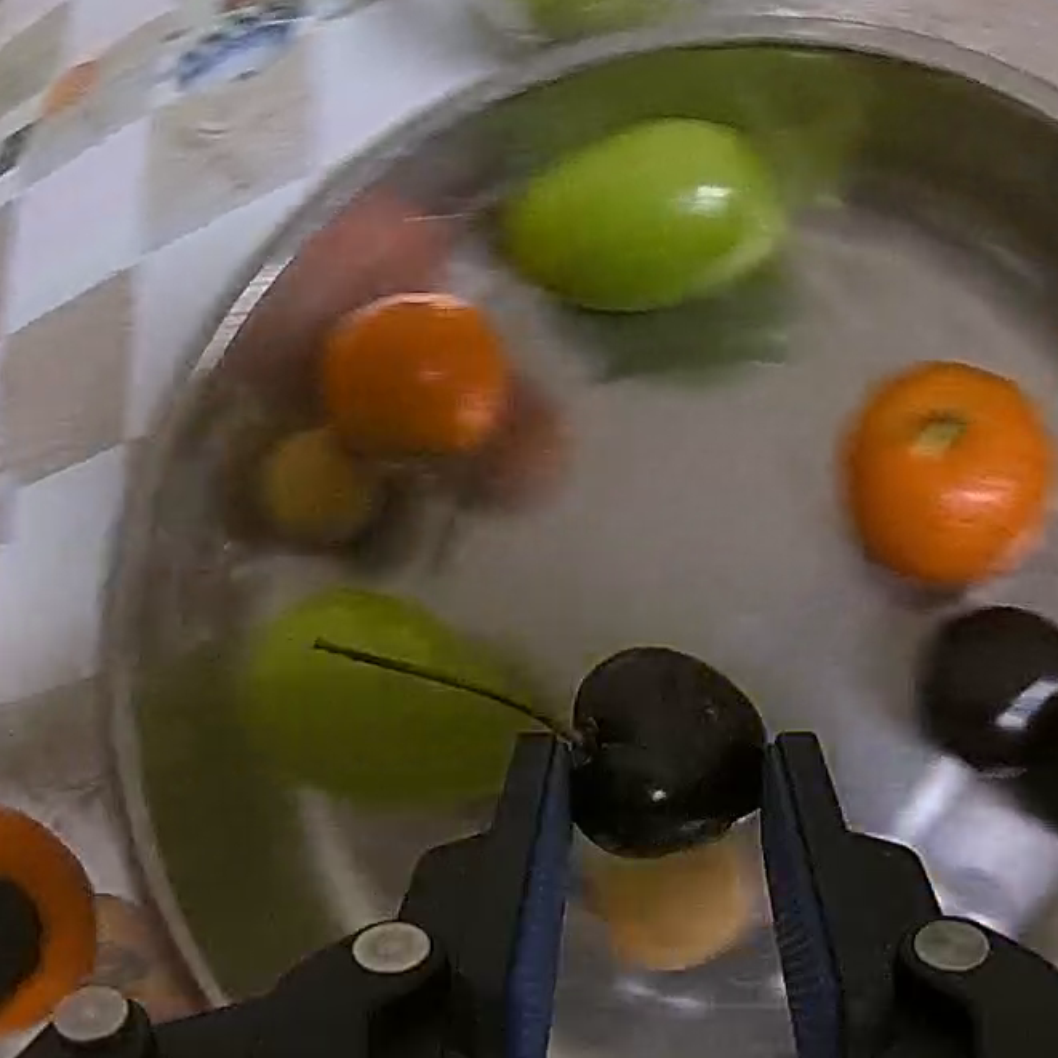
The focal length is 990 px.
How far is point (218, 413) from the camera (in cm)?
20.0
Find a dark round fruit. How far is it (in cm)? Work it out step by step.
Location: (993, 671)
Edges: (942, 748), (1039, 616)
Size in pixels = √((1039 - 942)² + (748 - 616)²) = 164 px
True size ≈ 2.6 cm
Distance = focal length × true size / size in pixels = 990 × 2.6 / 164 = 15.7 cm
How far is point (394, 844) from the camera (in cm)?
18.6
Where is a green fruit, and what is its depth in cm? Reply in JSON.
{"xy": [663, 208], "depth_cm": 18.0}
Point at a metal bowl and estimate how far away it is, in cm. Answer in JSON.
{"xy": [975, 216], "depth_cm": 18.3}
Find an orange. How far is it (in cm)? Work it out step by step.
Location: (948, 447)
Edges: (921, 582), (974, 367)
Size in pixels = √((974 - 921)² + (582 - 367)²) = 221 px
True size ≈ 3.6 cm
Distance = focal length × true size / size in pixels = 990 × 3.6 / 221 = 16.1 cm
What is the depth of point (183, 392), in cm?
19.6
